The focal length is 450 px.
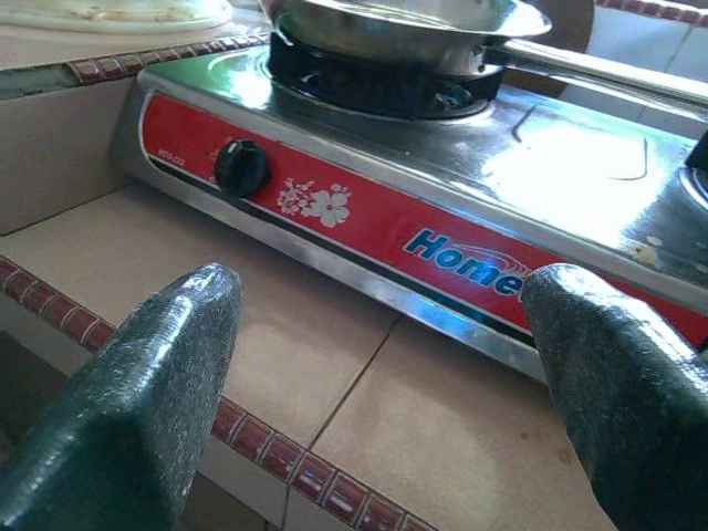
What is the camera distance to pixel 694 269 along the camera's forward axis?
248 mm

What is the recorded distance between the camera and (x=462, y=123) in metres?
0.377

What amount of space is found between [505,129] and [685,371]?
35.8cm

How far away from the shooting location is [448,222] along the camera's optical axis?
27.6cm

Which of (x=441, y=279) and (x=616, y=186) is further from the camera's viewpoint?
(x=616, y=186)

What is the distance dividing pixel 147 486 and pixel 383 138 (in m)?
0.295

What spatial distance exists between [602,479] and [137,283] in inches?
12.08

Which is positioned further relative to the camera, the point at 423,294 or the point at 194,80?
the point at 194,80

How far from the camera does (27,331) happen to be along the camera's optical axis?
0.313 metres

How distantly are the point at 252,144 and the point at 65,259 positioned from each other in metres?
0.160

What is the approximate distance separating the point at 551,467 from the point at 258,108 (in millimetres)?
306

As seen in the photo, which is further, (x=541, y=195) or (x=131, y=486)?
(x=541, y=195)

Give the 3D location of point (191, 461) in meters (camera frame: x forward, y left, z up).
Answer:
(0.074, 0.027, -0.034)

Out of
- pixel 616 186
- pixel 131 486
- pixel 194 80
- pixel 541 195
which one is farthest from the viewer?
pixel 194 80

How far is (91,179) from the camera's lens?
374 millimetres

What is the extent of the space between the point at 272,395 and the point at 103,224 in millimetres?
215

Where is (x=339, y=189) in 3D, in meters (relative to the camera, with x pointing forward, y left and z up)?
(0.301, 0.010, 0.047)

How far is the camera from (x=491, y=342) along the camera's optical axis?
0.267 metres

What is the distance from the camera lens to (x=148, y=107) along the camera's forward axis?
0.362 m

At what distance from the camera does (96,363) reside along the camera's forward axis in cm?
6.2

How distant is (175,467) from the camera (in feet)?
0.220

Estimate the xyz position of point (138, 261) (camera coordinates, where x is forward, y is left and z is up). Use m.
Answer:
(0.331, 0.159, -0.002)

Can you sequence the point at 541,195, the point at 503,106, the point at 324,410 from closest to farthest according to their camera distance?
1. the point at 324,410
2. the point at 541,195
3. the point at 503,106
